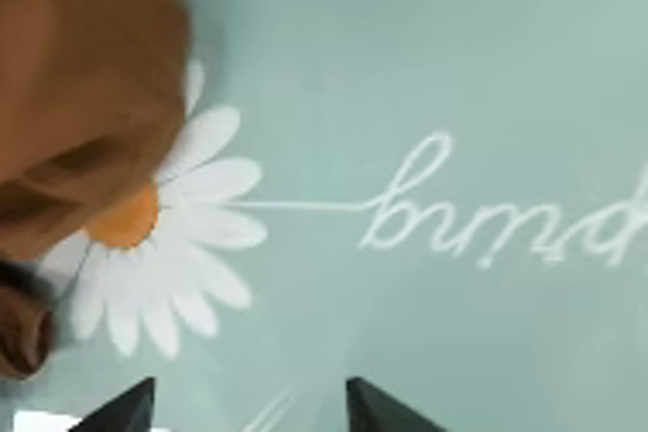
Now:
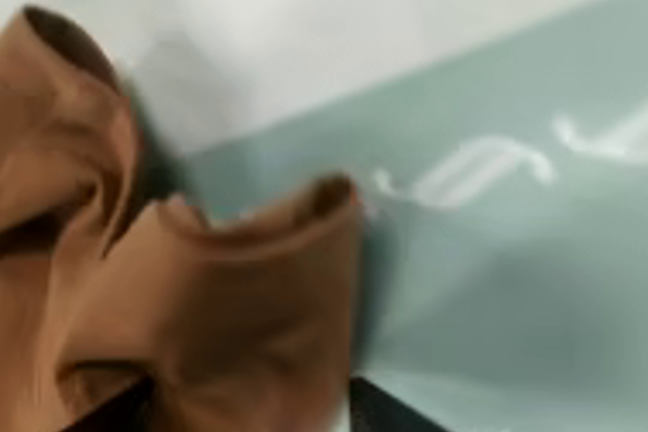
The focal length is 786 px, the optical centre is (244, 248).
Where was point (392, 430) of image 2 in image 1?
on the gripper
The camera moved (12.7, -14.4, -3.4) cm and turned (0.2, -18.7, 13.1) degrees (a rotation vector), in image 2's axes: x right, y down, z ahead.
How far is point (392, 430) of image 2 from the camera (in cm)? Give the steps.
In image 1: it moves with the camera, so can't triangulate
Depth ~ 16.1 cm
